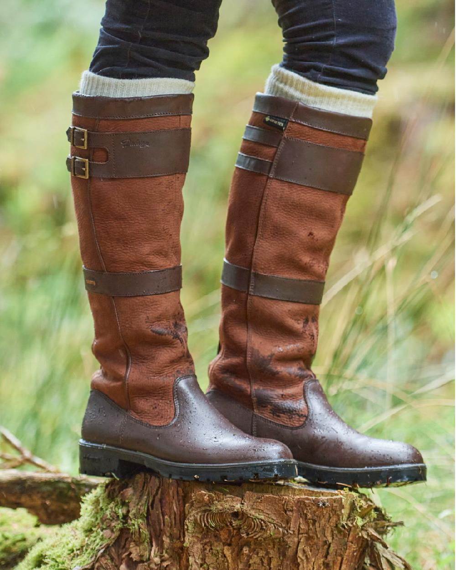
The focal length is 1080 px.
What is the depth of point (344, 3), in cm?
117.3
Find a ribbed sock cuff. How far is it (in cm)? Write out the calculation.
Location: (132, 86)
Edge pixels: (80, 85), (193, 87)
Size in the image = √((193 − 80)² + (87 − 85)²) = 113 px
Physical size ≈ 12.0 cm
Distance = focal length × physical size / size in the image = 1080 × 12.0 / 113 = 114.7 cm
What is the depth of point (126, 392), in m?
1.228
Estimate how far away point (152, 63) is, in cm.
114.2
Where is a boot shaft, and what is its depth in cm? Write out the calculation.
Location: (133, 243)
Edge pixels: (124, 100), (142, 419)
Size in the image = √((142 − 124)² + (419 − 100)²) = 320 px
Physical size ≈ 35.4 cm
Distance = focal length × physical size / size in the image = 1080 × 35.4 / 320 = 119.5 cm
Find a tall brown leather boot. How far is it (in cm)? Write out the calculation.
Location: (290, 294)
Edge pixels: (276, 97), (310, 479)
Size in the image = √((310 − 276)² + (479 − 97)²) = 384 px
Physical size ≈ 44.8 cm
Distance = focal length × physical size / size in the image = 1080 × 44.8 / 384 = 126.0 cm
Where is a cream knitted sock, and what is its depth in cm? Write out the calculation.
Location: (318, 93)
Edge pixels: (266, 80), (373, 109)
Size in the image = √((373 − 266)² + (109 − 80)²) = 111 px
Physical size ≈ 12.5 cm
Distance = focal length × physical size / size in the image = 1080 × 12.5 / 111 = 121.6 cm
